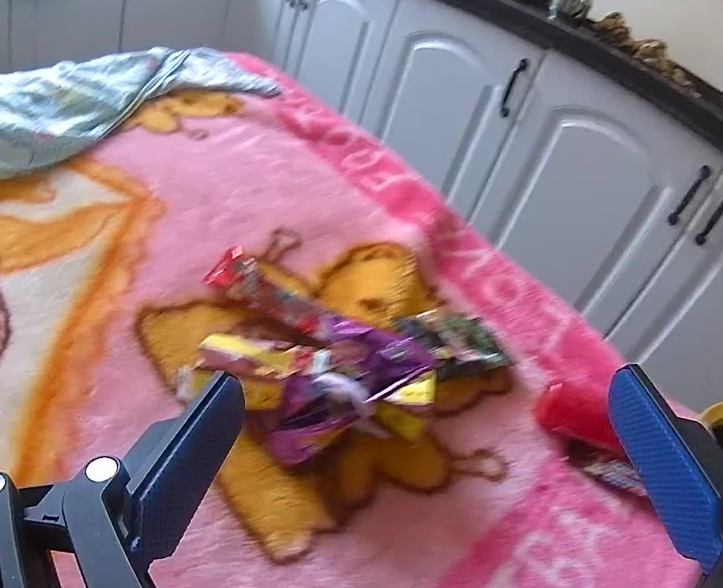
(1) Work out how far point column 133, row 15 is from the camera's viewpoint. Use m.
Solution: 1.163 m
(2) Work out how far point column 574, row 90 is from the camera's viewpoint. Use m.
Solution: 0.689 m
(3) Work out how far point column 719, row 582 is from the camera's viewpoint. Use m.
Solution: 0.039 m
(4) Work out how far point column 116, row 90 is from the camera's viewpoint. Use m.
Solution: 0.396 m
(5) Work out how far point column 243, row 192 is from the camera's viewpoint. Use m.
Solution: 0.356 m
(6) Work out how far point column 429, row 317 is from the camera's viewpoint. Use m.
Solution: 0.283 m
